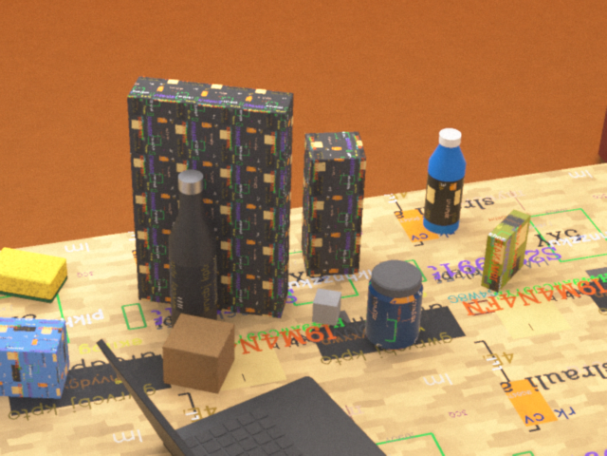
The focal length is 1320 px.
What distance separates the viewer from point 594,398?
5.376 ft

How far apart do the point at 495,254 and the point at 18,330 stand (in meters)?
0.637

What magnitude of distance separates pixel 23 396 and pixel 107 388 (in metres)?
0.102

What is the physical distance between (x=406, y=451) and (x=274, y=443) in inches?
6.14

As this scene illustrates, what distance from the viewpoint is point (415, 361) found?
1.687 metres

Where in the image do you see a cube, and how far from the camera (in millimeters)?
(326, 307), 1727 millimeters

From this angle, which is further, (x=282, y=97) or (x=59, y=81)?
(x=59, y=81)

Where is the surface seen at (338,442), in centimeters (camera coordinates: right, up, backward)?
(4.1, -25.1, -154.6)

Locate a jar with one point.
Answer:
(394, 305)

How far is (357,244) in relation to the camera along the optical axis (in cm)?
180.5

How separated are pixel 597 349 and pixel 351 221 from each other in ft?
1.199

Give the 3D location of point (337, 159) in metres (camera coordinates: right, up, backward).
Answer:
(0.044, 0.090, -1.722)

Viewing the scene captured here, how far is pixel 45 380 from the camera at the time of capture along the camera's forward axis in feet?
5.231

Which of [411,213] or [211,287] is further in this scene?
[411,213]

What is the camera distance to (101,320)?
1737 mm

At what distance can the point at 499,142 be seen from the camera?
3.722 m

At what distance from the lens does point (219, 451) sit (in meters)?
1.526

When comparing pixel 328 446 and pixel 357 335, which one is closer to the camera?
pixel 328 446

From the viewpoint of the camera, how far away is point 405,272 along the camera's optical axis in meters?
1.674
